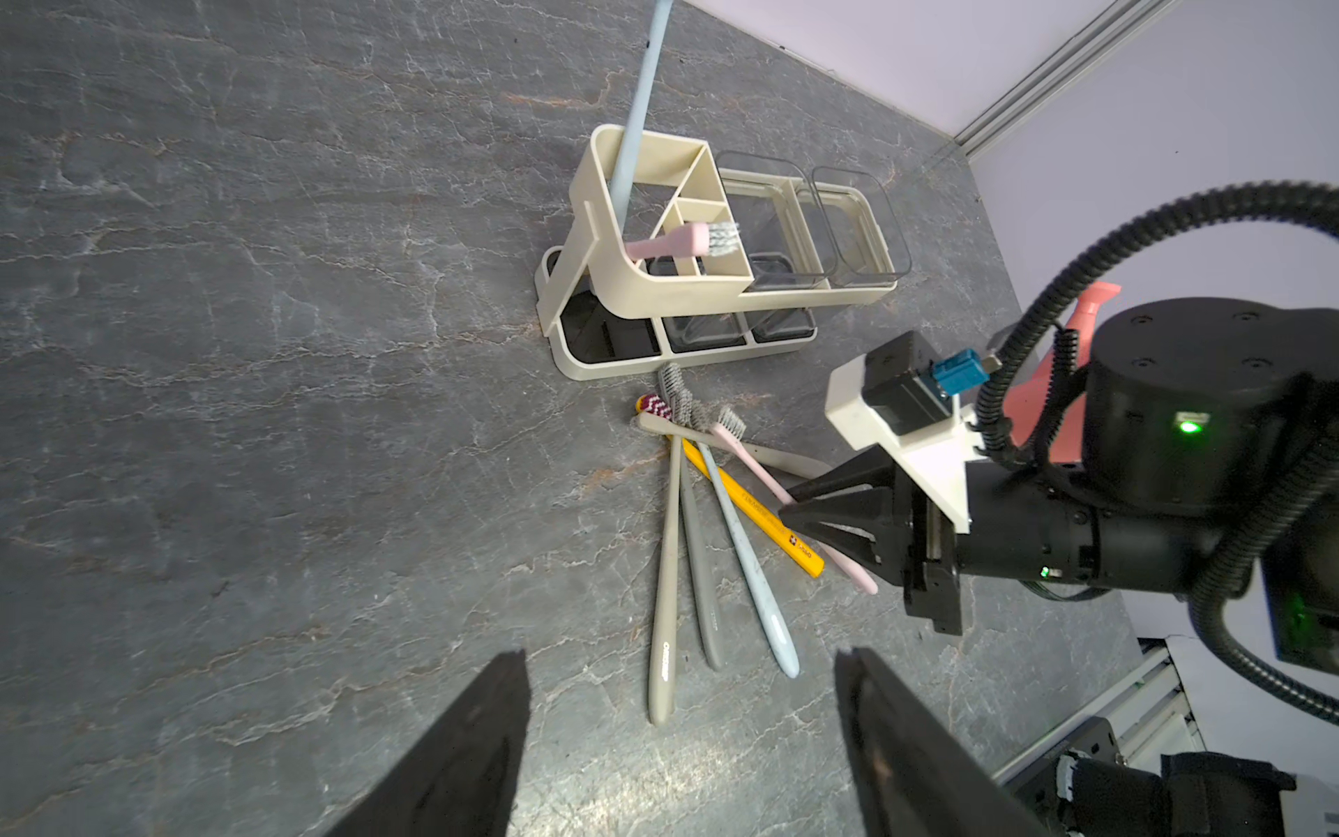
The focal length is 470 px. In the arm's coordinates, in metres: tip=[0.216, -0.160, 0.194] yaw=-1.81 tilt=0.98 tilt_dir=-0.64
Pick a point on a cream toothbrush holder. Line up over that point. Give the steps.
Cream toothbrush holder: pixel (588, 218)
Spot straight below the gripper: (498, 645)
Offset right in the picture ≈ -0.002 m
Offset up in the picture ≈ 0.174 m
Picture right, in the arm's axes = (cos(yaw), sin(yaw)) = (cos(-1.81), sin(-1.81)) = (-0.237, -0.972)
Picture up, in the arm's axes = (-sin(yaw), cos(yaw)) = (0.972, -0.237)
Move = offset right × picture right + offset up × picture up = -0.002 × (-0.237, -0.972) + 0.174 × (0.972, -0.237) = (0.170, -0.039) m
New position = tip + move = (0.216, -0.160) + (0.170, -0.039) = (0.386, -0.199) m
Length of the move = √(0.170² + (-0.039)²) = 0.174 m
Already lined up (within 0.02 m)? 0.174 ≥ 0.02, so no
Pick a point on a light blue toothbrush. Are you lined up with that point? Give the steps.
Light blue toothbrush: pixel (638, 108)
Spot straight below the gripper: (498, 645)
Offset right in the picture ≈ 0.007 m
Offset up in the picture ≈ 0.214 m
Picture right, in the arm's axes = (cos(yaw), sin(yaw)) = (cos(-1.81), sin(-1.81)) = (-0.237, -0.972)
Picture up, in the arm's axes = (-sin(yaw), cos(yaw)) = (0.972, -0.237)
Move = offset right × picture right + offset up × picture up = 0.007 × (-0.237, -0.972) + 0.214 × (0.972, -0.237) = (0.206, -0.058) m
New position = tip + move = (0.216, -0.160) + (0.206, -0.058) = (0.422, -0.218) m
Length of the move = √(0.206² + (-0.058)²) = 0.214 m
Lined up (within 0.02 m)? 0.214 ≥ 0.02, so no
